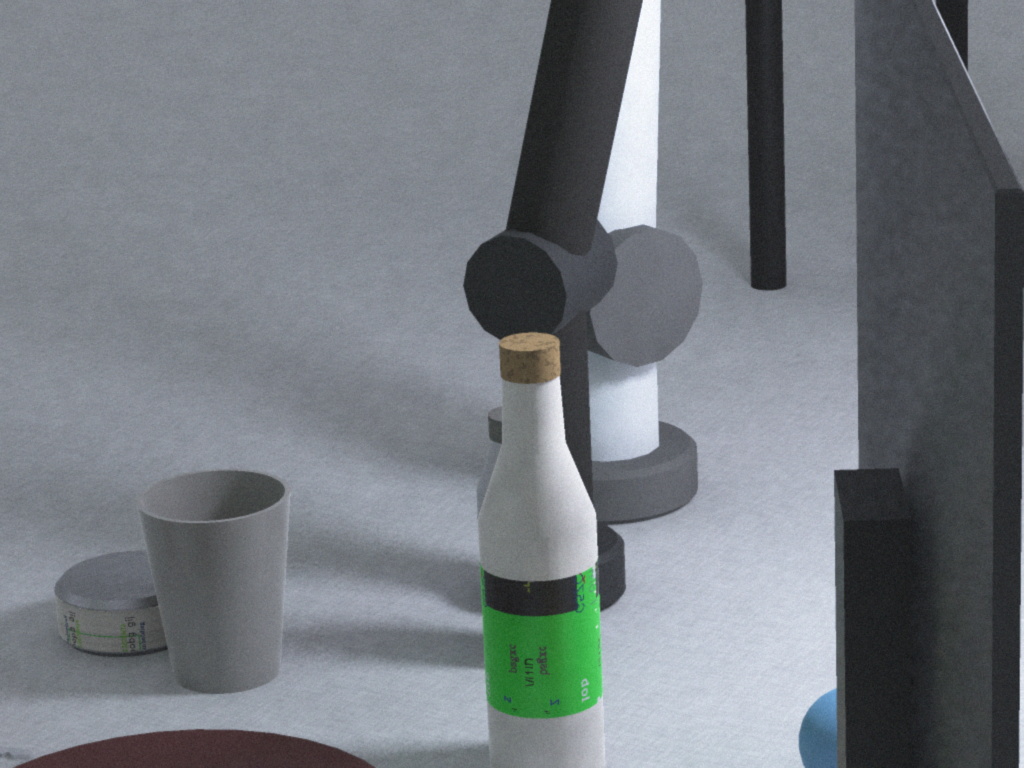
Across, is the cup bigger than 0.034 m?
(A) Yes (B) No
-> (A)
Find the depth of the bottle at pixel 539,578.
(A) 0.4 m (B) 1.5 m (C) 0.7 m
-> (B)
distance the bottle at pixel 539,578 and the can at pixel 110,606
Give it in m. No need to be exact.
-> 0.3 m.
